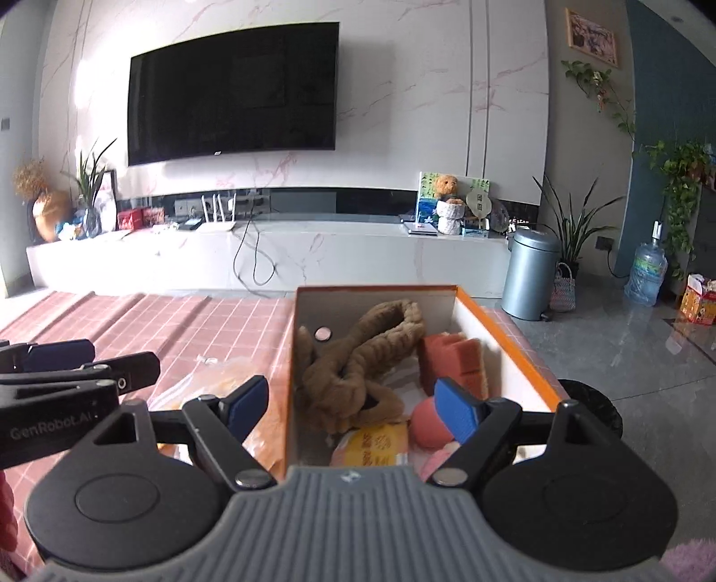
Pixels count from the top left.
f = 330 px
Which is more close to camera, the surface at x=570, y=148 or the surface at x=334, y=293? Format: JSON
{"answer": "surface at x=334, y=293"}

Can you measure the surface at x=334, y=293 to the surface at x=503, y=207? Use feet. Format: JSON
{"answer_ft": 5.2}

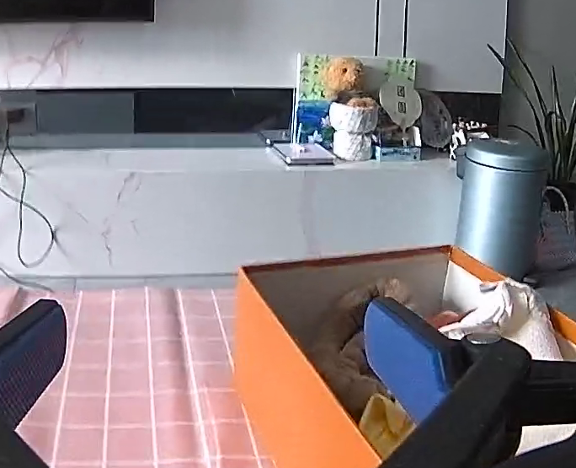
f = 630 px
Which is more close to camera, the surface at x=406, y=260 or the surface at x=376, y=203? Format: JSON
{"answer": "surface at x=406, y=260"}

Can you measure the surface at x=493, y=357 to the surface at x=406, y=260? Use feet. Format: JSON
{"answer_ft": 1.5}

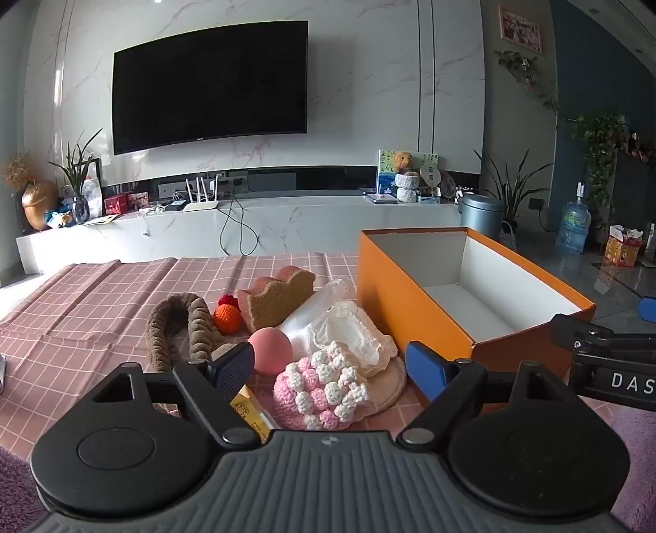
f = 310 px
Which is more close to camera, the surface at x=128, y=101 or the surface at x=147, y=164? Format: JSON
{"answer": "surface at x=128, y=101"}

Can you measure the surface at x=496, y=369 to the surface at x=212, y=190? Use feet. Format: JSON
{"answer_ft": 5.7}

